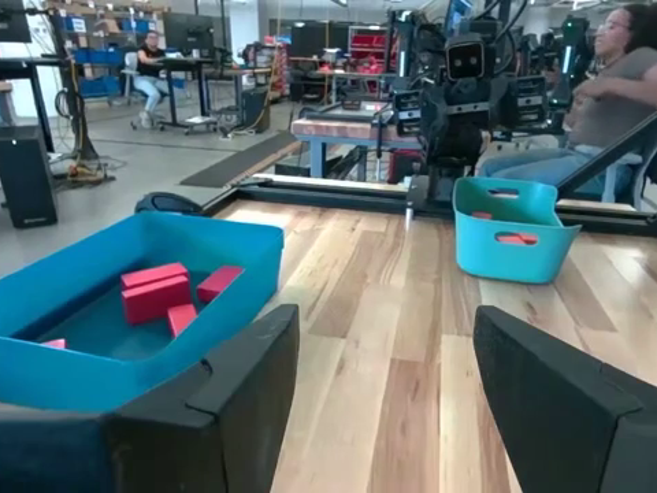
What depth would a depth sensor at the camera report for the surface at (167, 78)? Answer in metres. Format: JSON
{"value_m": 4.95}

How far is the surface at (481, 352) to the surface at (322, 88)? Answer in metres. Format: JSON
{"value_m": 5.63}

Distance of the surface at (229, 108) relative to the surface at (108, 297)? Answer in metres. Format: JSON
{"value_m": 5.74}

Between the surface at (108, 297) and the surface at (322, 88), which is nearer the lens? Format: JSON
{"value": "surface at (108, 297)"}

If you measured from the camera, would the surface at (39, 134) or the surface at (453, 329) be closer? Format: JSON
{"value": "surface at (453, 329)"}

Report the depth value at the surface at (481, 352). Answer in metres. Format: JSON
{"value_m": 0.10}

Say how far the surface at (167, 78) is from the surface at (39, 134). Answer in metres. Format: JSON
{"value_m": 2.29}

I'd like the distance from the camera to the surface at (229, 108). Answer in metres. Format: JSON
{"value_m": 5.82}

